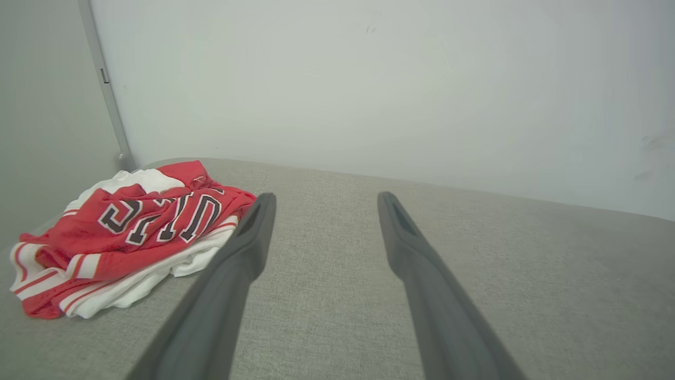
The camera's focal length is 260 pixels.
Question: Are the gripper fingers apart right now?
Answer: Yes, there's a clear gap between them.

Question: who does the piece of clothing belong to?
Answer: Can't tell from the photo.

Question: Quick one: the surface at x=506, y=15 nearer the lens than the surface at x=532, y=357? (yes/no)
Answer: no

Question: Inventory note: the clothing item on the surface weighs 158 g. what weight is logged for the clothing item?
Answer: 158 g

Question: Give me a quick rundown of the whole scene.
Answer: A crumpled red and white garment with dark, white-edged lettering lies at the left on a grey surface. There's a plain pale wall behind it, and two dark gripper fingers reach in from the bottom. The rest of the surface looks empty.

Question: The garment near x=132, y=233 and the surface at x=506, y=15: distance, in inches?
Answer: 28.0 inches

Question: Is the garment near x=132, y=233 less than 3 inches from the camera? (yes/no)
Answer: no

